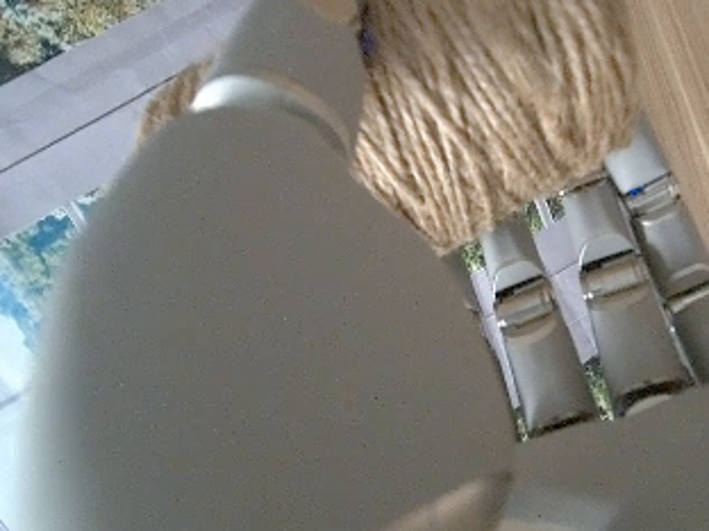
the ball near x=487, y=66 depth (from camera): 96 mm
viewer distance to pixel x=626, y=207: 117 mm
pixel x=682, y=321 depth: 96 mm
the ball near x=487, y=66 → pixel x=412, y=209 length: 30 mm
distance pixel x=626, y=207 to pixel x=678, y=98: 304 mm
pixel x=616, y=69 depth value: 92 mm
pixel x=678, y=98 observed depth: 343 mm
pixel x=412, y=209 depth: 108 mm
